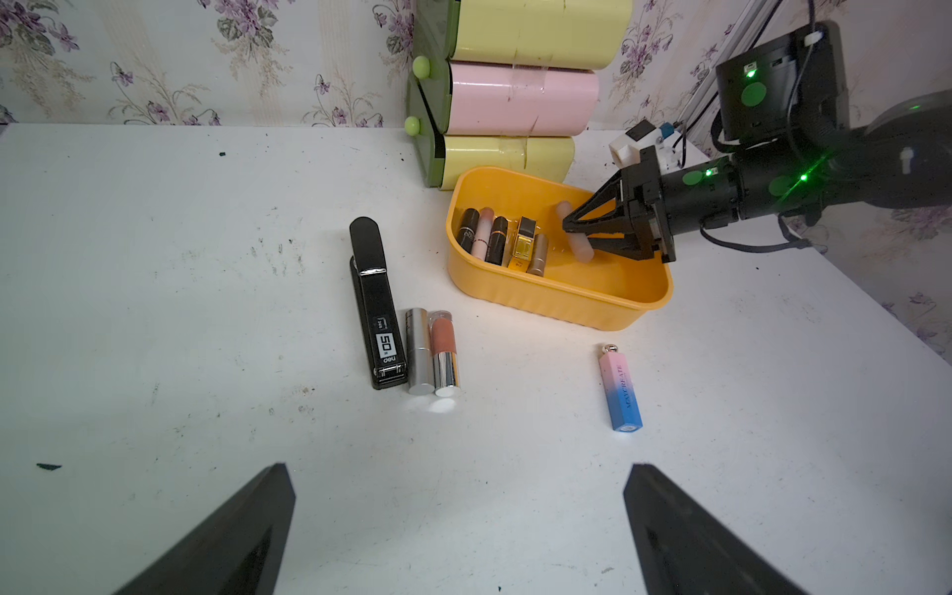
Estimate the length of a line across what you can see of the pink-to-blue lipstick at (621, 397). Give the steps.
True size ≈ 8.2 cm
Opposite edges: (608, 344), (629, 431)
Size in the image = √((629 − 608)² + (431 − 344)²) = 89 px
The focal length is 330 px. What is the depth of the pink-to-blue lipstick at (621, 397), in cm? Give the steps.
Depth = focal length × true size / size in the image = 330 × 8.2 / 89 = 30.4 cm
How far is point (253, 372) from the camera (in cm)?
28.0
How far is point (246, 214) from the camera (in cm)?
37.8
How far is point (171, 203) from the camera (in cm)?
36.7
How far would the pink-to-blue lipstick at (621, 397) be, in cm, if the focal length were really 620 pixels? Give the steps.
Depth = focal length × true size / size in the image = 620 × 8.2 / 89 = 57.1 cm
